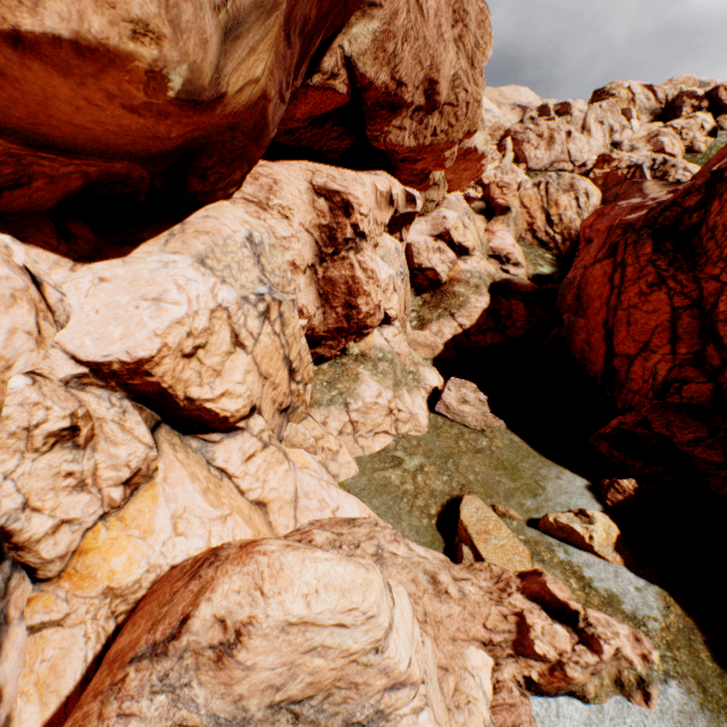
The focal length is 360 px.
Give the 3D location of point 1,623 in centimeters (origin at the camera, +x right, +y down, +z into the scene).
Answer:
(-563, 404, 566)

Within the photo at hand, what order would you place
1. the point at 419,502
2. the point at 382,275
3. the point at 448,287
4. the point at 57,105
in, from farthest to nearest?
the point at 448,287
the point at 382,275
the point at 419,502
the point at 57,105

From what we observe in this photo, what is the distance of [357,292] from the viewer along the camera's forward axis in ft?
50.0

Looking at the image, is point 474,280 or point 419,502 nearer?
point 419,502

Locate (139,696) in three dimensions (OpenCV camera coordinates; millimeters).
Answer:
(-2801, 4163, 4539)

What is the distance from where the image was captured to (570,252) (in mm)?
37344

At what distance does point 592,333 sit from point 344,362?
15.0m

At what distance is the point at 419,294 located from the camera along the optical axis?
28.9 m

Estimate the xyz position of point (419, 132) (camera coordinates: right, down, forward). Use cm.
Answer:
(306, -1258, 1978)

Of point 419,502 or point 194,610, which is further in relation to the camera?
point 419,502

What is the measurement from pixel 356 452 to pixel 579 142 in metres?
57.1

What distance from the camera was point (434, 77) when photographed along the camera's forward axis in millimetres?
17625

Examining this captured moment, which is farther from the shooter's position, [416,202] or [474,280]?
[474,280]

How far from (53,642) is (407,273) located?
18494 millimetres

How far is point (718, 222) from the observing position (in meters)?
15.2

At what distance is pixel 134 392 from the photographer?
7512 mm

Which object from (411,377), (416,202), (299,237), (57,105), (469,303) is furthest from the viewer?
(469,303)

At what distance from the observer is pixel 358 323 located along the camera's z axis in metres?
16.1

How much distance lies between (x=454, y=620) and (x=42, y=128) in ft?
41.4

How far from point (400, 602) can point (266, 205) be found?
11.6 metres

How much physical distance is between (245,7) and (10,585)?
10776 mm

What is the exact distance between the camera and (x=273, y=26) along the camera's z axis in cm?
747

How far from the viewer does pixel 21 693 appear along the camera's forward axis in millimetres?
5516
